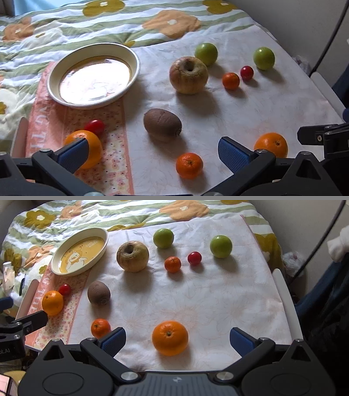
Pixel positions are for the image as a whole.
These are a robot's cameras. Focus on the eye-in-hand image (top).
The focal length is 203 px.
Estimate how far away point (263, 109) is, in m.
0.353
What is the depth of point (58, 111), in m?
0.367
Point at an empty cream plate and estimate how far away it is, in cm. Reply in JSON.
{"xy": [134, 64], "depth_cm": 41.8}
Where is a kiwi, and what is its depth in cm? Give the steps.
Location: (162, 124)
Edge pixels: (143, 122), (181, 127)
Apparent size = √((181 - 143)² + (127 - 122)²) = 38 px
Actual size ≈ 6.1 cm
Distance from the camera = focal length × actual size / apparent size = 203 × 6.1 / 38 = 32.6 cm
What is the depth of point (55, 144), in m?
0.314
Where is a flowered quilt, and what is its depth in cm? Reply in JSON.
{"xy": [62, 24], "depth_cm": 99.4}
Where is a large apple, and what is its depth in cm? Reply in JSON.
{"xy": [188, 75], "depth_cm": 34.8}
